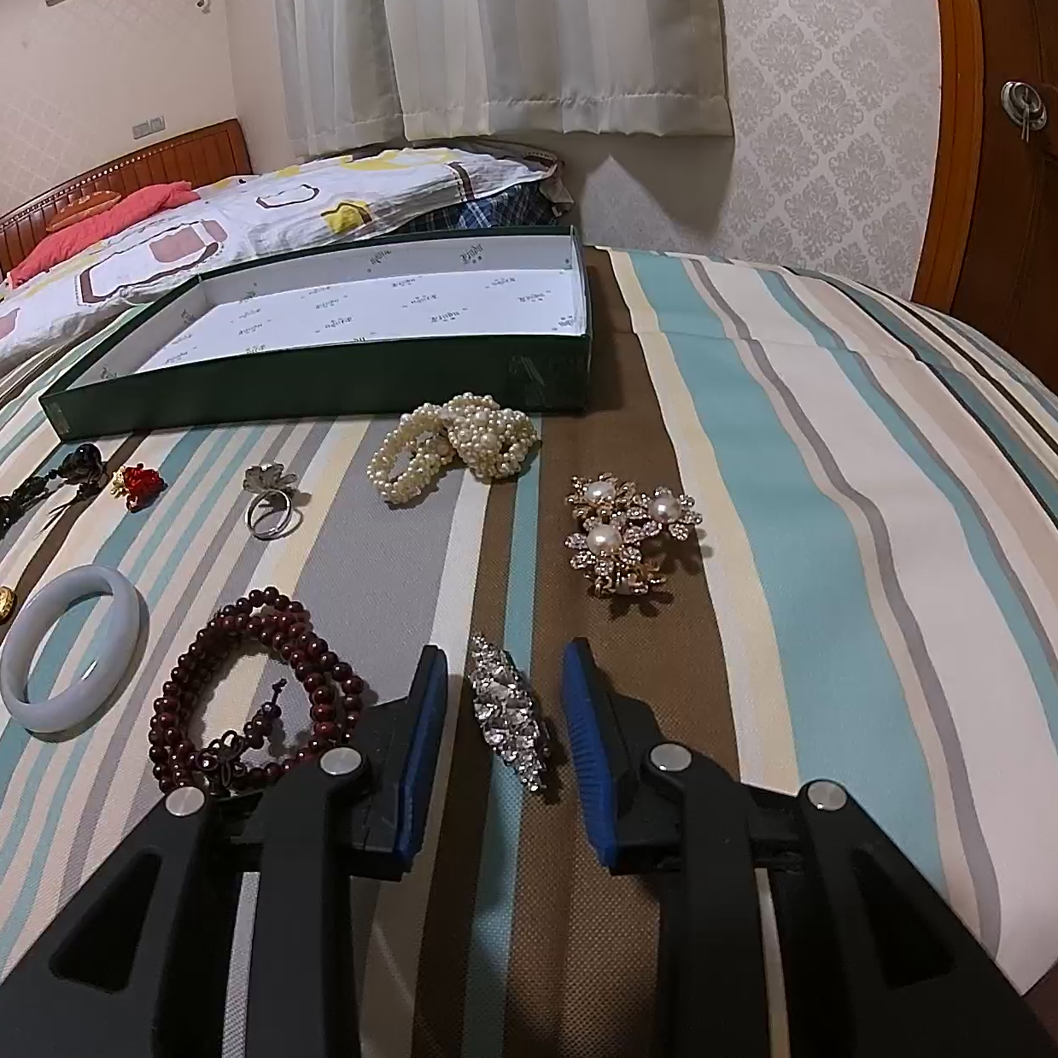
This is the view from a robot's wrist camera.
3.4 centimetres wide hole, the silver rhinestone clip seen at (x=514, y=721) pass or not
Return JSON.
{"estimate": true}

